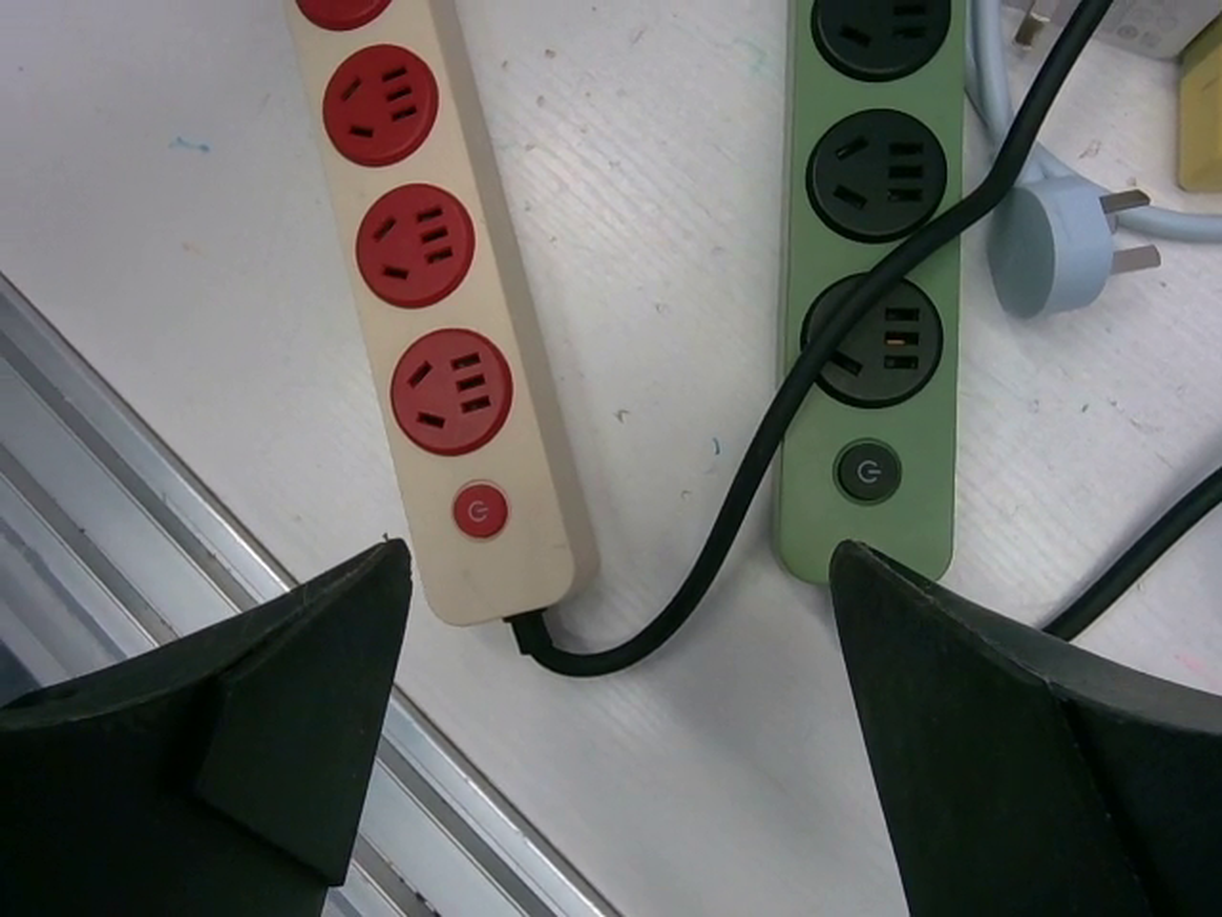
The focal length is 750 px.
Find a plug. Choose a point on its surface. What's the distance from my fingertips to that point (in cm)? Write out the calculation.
Where the fingertips would meet: pixel (619, 561), depth ~ 14.9 cm
Plug: pixel (1054, 258), depth ~ 18.9 cm
Forward = object depth - fingertip depth = 18.9 - 14.9 = 4.0 cm
Right of the fingertips ~ 11.0 cm
Down from the fingertips ~ -7.2 cm
Distance = sqrt(forward**2 + right**2 + down**2) = sqrt(4.0**2 + 11.0**2 + (-7.2)**2) = 13.7 cm
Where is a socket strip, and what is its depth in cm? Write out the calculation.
Pixel: (503, 539)
Opposite edges: (359, 318), (526, 278)
Apparent size = sqrt((526 - 359)**2 + (318 - 278)**2) = 172 px
Physical size ~ 5.1 cm
Distance from the camera = focal length * physical size / apparent size = 750 * 5.1 / 172 = 22.2 cm
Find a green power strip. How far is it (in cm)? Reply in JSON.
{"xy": [875, 65], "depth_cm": 20.1}
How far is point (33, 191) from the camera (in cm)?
27.0
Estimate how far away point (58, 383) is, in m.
0.263
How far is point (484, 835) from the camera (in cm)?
23.4
